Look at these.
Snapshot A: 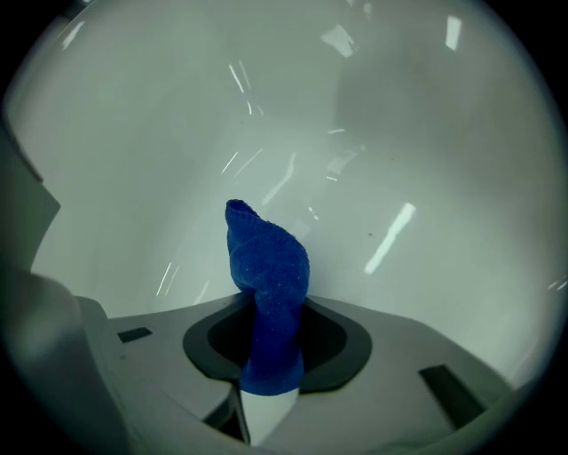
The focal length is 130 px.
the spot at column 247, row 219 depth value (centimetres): 9.7
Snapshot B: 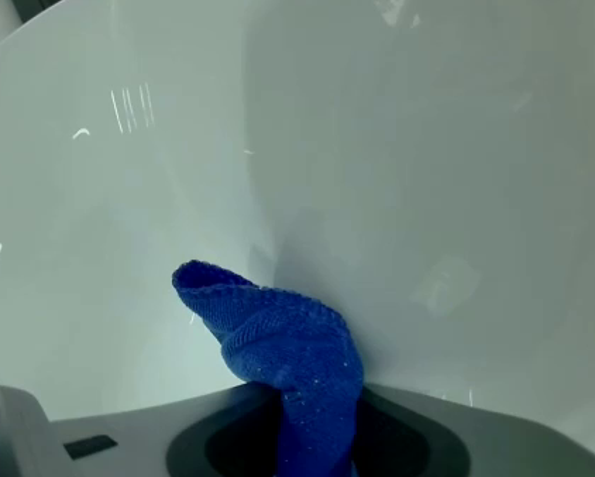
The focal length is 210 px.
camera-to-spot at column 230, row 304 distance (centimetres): 9.9
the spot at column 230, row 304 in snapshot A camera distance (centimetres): 7.9
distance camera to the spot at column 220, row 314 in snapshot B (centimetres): 9.9
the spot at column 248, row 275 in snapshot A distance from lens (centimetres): 9.2
